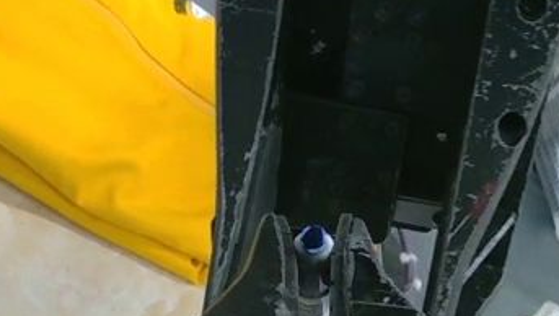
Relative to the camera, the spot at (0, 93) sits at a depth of 45.8 cm.
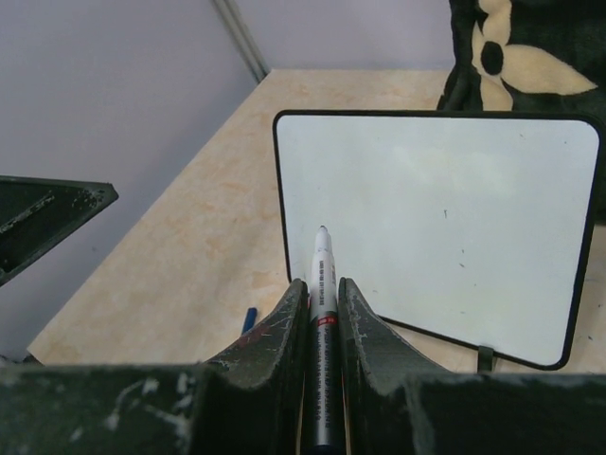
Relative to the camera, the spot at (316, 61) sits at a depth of 84.0 cm.
